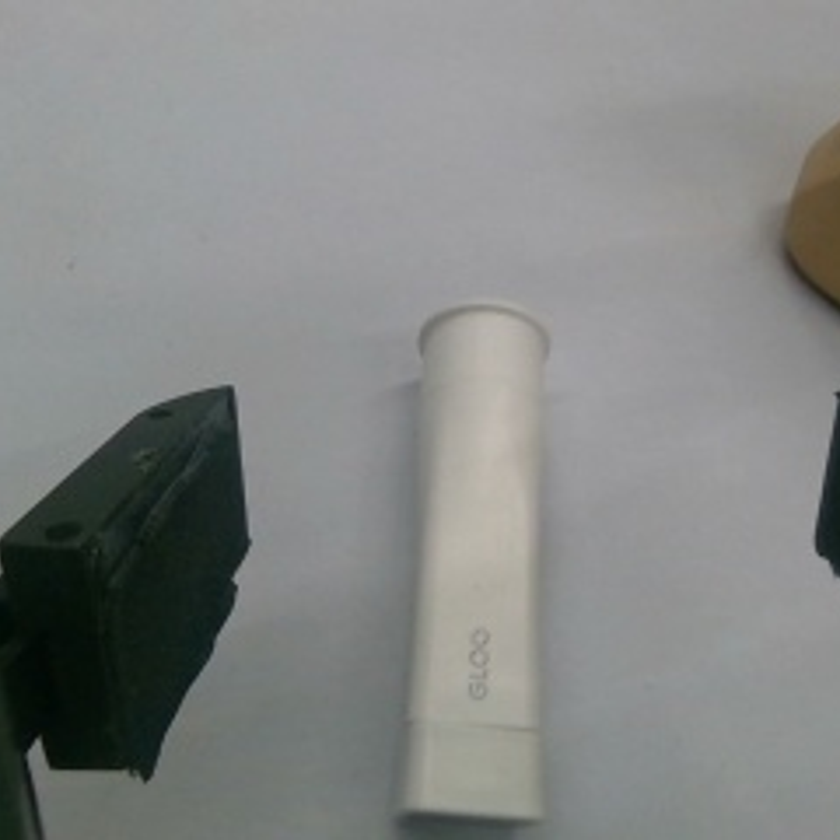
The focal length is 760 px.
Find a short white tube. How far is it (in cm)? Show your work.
Position in the image: (477, 579)
Opposite edges: (421, 562), (537, 564)
Apparent size = √((537 − 421)² + (564 − 562)²) = 116 px
Physical size ≈ 1.9 cm
Depth = focal length × physical size / apparent size = 760 × 1.9 / 116 = 12.4 cm
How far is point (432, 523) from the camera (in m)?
0.127
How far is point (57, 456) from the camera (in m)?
0.144
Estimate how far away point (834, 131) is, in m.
0.197
